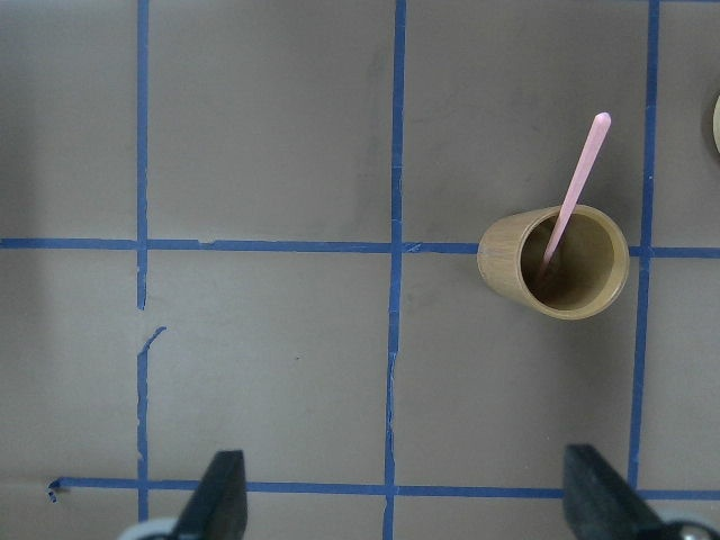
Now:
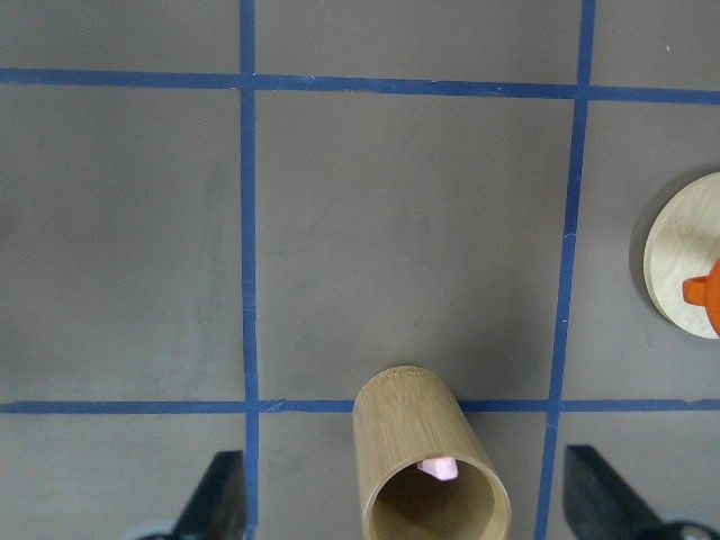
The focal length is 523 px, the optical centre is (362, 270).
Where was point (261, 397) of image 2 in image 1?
[404, 240]
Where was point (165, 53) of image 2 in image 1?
out of view
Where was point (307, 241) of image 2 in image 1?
[443, 112]
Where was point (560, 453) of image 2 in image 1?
[653, 294]
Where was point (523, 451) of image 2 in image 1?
[621, 291]
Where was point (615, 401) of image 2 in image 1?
[698, 248]
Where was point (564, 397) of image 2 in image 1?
[653, 244]
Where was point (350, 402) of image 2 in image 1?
[475, 244]
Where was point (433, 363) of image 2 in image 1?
hidden
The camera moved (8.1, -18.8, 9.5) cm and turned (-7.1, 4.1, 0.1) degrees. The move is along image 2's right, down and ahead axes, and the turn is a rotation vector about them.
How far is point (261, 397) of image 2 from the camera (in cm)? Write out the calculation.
Match in image 1: (404, 240)
Lens distortion: small
Without the rotation = (404, 240) rotated by (7.1, -4.1, -0.1) degrees = (367, 174)
Parallax in y = 174 - 397 = -223 px
Pixels from centre = 174 - 270 = -96 px
Depth = (focal length × move down - pixels from centre × move ahead) / parallax = (523 × (-18.8) - (-96) × 9.5) / (-223) = (-9832.4 - (-912)) / (-223) = -8920.4 / (-223) = 40.0 cm
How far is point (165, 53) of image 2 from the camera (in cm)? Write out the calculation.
Match in image 1: out of view, so can't triangulate
Depth ≈ 35.2 cm
